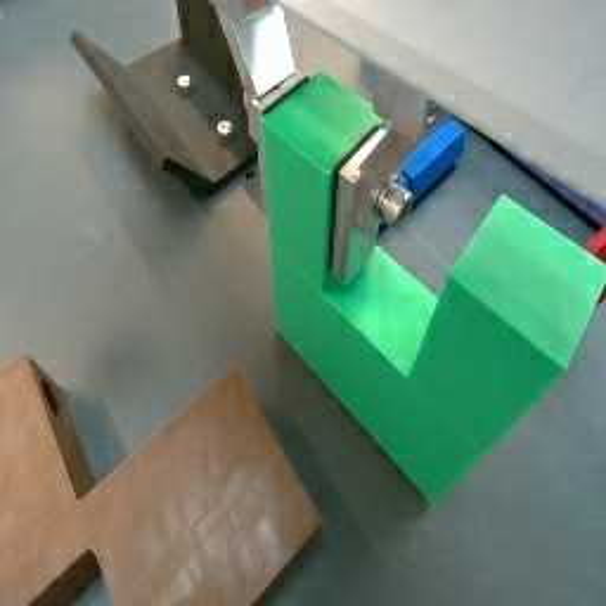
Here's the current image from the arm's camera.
What's the range from the camera to pixel (31, 273)?
1. 0.212 metres 2. 0.100 metres 3. 0.447 metres
1. 0.212 metres

What's the as-the-crow-flies distance from pixel (31, 273) to pixel (524, 74)?
1. 0.373 metres 2. 0.244 metres 3. 0.160 metres
2. 0.244 metres

What's the range from the camera to pixel (247, 408)?
1. 0.153 metres 2. 0.087 metres
1. 0.153 metres

Would pixel (368, 387) be more than 0.08 metres from the camera in this shot?
1. No 2. Yes
2. Yes

Next, the distance between pixel (55, 81) and pixel (368, 387).
1. 0.077 metres 2. 0.293 metres 3. 0.150 metres
2. 0.293 metres

depth from camera for pixel (55, 81)
1. 0.282 metres 2. 0.553 metres 3. 0.201 metres 4. 0.395 metres
1. 0.282 metres

Say the depth of pixel (124, 325).
1. 0.201 metres 2. 0.363 metres
1. 0.201 metres

Under 0.2 metres from the camera, pixel (140, 79)?
1. Yes 2. No
2. No

